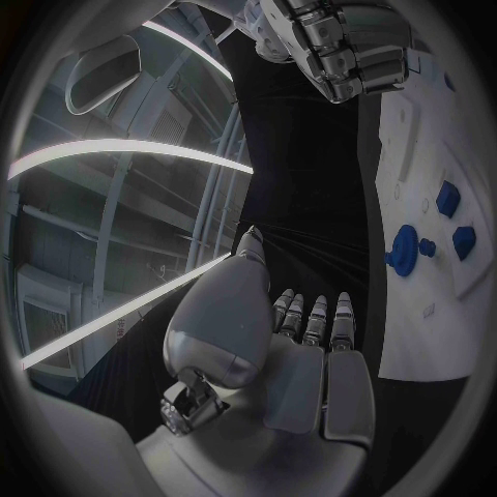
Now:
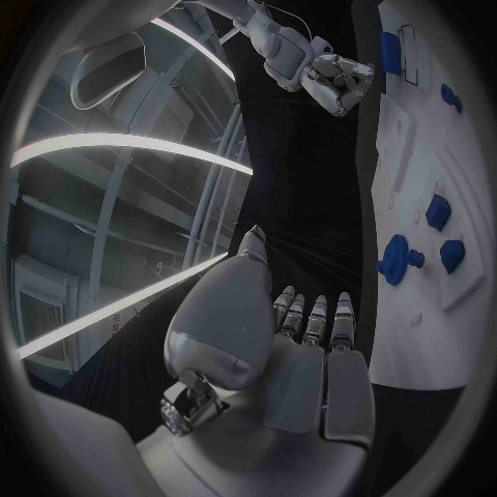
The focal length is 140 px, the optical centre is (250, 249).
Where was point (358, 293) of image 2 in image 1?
[365, 288]
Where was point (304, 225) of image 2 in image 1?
[307, 221]
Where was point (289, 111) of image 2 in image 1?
[288, 107]
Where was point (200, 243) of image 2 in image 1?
[202, 245]
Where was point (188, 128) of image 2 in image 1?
[187, 130]
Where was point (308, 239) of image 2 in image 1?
[311, 236]
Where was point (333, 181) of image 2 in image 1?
[335, 176]
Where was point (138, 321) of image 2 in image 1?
[142, 325]
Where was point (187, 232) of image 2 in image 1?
[190, 234]
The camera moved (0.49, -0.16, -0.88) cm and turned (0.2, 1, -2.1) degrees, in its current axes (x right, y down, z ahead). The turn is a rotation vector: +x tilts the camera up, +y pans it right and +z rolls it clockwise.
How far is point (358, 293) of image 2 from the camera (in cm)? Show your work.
Same point in image 1: (365, 288)
Lens distortion: too large to triangulate
Depth by eye ≈ 65.4 cm
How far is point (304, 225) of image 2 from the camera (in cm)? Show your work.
Same point in image 1: (307, 221)
Lens distortion: small
Without the rotation = (307, 221) rotated by (-0.2, -1, 2.1) degrees = (305, 224)
Shift in x = 305 − 304 = 1 px, too small to triangulate
Depth by eye ≈ 112.6 cm
